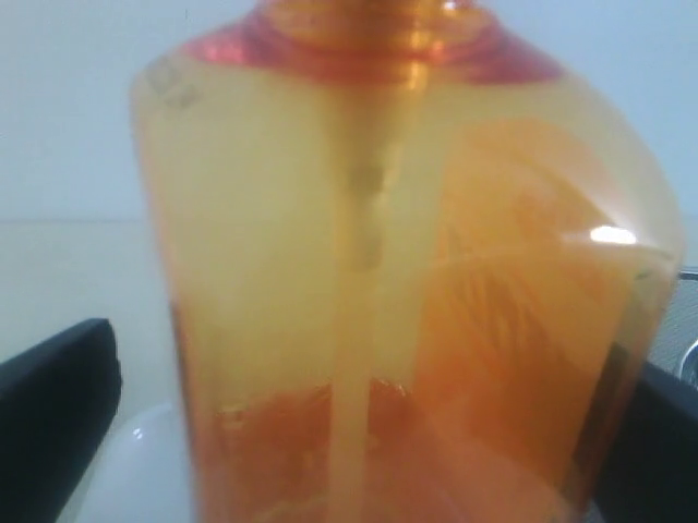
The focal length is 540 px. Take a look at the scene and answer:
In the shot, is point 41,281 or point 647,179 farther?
point 647,179

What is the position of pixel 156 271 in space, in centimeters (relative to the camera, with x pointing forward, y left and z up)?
(42.3, 14.9, -2.7)

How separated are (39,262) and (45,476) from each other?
0.393 meters

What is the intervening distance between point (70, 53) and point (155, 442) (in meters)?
0.301

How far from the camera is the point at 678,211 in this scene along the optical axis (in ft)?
1.631

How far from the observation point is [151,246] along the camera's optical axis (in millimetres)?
458

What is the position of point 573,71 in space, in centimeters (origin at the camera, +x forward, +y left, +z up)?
(42.8, -17.9, 13.1)

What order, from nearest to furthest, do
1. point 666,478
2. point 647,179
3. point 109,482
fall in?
point 666,478 < point 109,482 < point 647,179

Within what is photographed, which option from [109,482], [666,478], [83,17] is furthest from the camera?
[83,17]

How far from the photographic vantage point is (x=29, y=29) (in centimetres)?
40.0

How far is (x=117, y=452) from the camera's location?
263 millimetres

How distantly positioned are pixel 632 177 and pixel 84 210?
48.6cm

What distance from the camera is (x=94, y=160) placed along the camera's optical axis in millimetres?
458

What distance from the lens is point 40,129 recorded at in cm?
44.3

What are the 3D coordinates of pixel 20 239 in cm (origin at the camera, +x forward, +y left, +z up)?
(46.7, 28.1, -0.2)

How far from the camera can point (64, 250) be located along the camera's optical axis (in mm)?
451

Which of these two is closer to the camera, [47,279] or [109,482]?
[109,482]

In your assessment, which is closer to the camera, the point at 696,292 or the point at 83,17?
the point at 696,292

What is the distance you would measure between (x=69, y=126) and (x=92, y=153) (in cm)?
2.6

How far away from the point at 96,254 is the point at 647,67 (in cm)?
46.6

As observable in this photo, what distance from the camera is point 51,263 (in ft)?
1.422

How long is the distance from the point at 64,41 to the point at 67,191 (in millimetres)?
131

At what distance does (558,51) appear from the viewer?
1.368ft
